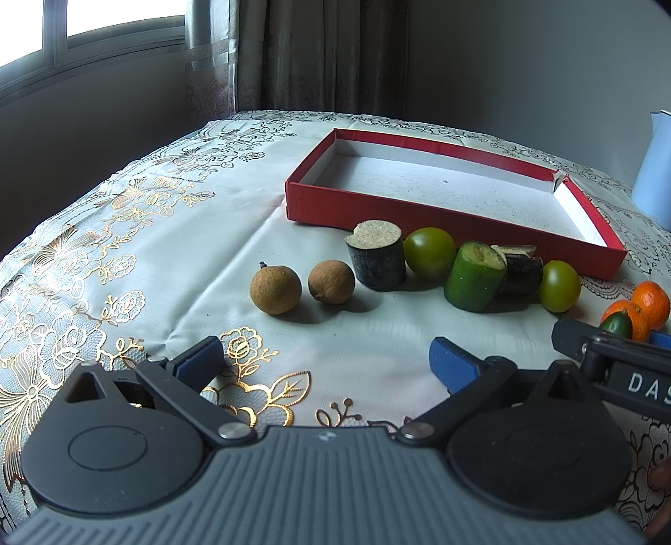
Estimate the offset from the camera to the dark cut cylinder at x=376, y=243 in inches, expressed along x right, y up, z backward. (1.1, 0.5, -7.1)
